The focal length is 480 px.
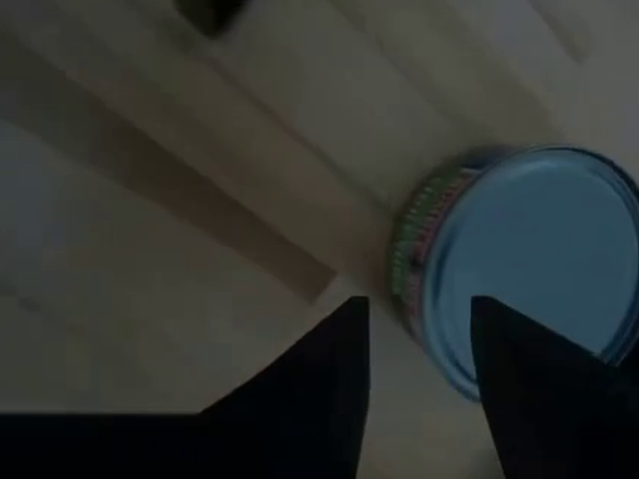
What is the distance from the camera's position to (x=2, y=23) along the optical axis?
0.132m

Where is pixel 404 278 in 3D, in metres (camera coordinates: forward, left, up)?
(0.145, -0.026, -0.012)

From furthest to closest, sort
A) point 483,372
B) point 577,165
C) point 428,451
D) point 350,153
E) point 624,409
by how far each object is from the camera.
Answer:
1. point 428,451
2. point 350,153
3. point 577,165
4. point 483,372
5. point 624,409

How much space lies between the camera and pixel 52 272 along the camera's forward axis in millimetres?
146

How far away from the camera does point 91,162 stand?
0.142 m

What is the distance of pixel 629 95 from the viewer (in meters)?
0.171

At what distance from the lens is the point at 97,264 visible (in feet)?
0.485

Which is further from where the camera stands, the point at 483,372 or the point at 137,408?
the point at 137,408

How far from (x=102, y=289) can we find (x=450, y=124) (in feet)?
0.394

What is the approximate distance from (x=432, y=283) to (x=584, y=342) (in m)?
0.058

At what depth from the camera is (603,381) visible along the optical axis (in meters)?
0.062

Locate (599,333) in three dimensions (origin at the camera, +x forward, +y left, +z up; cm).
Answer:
(14.7, -9.0, -3.1)

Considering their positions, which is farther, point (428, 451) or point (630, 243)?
point (428, 451)

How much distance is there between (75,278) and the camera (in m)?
0.147

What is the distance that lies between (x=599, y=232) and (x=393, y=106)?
76 mm

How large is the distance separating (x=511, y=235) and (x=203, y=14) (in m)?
0.107

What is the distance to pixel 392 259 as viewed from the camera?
0.513 feet

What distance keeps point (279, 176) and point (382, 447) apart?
4.17 inches

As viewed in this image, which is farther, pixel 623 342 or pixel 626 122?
pixel 626 122

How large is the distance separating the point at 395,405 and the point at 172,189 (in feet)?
0.352

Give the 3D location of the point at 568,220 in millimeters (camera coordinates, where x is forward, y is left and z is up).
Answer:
(137, -74, 6)

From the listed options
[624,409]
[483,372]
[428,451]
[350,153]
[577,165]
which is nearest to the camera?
[624,409]

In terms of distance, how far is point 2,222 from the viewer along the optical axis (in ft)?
0.462
